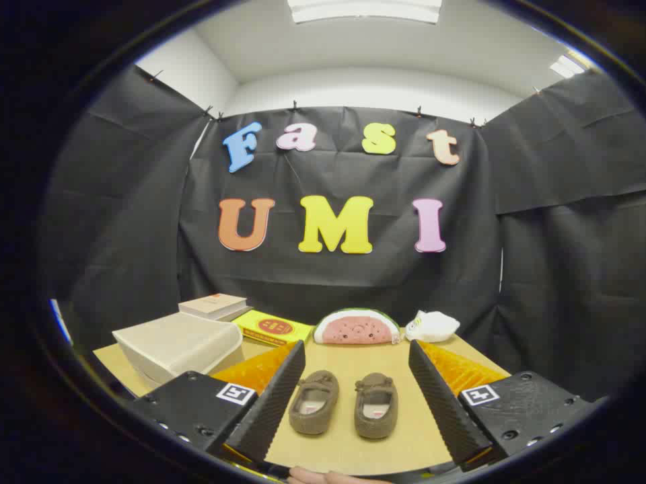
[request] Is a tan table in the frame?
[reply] yep
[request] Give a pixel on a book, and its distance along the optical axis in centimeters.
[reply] (x=213, y=305), 74.4 centimetres
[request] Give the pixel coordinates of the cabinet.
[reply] I don't see the cabinet anywhere in the frame.
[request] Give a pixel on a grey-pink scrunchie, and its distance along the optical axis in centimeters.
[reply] I can't spot any grey-pink scrunchie.
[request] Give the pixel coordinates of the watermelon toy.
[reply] (x=358, y=328)
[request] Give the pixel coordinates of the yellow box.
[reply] (x=272, y=328)
